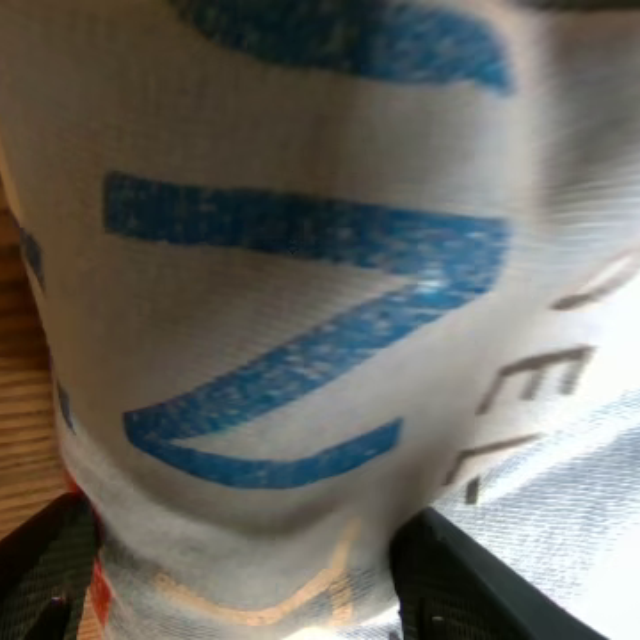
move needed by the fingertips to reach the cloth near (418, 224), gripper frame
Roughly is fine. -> Right 3cm / up 5cm / forward 1cm
